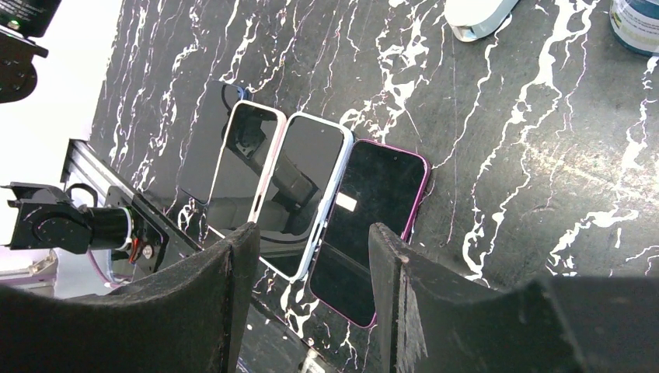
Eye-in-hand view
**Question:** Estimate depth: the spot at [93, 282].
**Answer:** 593 millimetres.

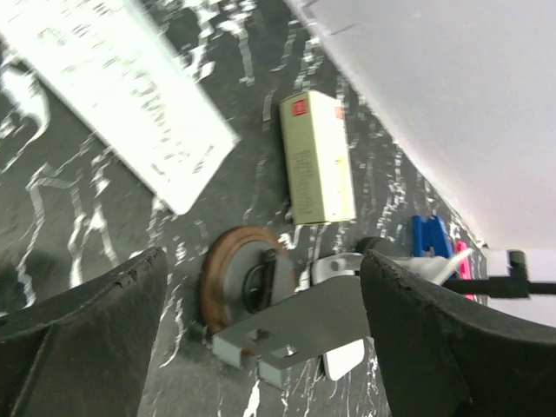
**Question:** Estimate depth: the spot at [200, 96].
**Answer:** 263 millimetres.

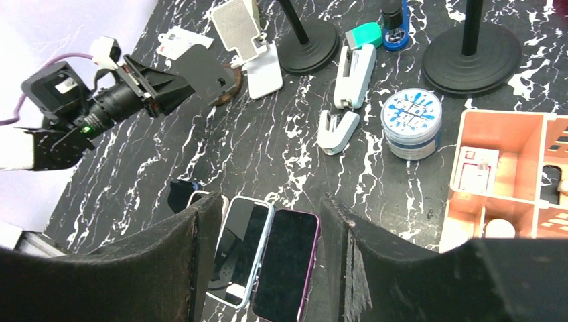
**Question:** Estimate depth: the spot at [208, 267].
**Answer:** 122 millimetres.

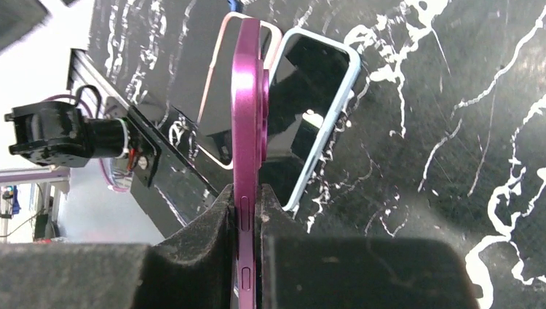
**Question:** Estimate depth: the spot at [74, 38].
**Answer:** 662 millimetres.

